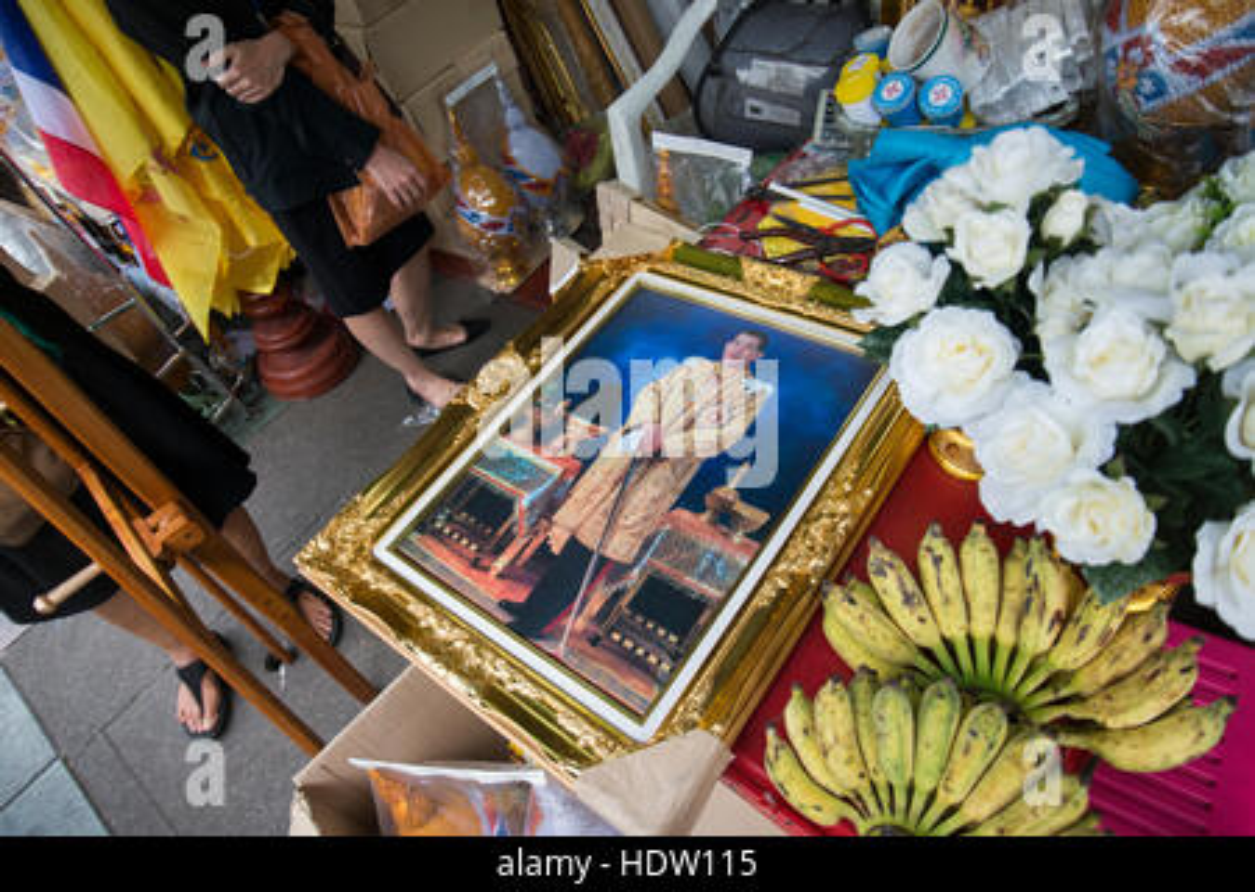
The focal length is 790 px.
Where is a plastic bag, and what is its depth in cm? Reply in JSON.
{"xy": [475, 801], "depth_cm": 68.9}
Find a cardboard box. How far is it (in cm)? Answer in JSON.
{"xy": [436, 740], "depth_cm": 76.5}
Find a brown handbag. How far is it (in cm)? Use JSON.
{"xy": [377, 110], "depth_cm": 104.3}
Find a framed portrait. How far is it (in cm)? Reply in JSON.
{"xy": [628, 508], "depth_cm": 67.0}
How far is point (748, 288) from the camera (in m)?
0.789
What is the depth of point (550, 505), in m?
0.687
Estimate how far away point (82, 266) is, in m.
1.389
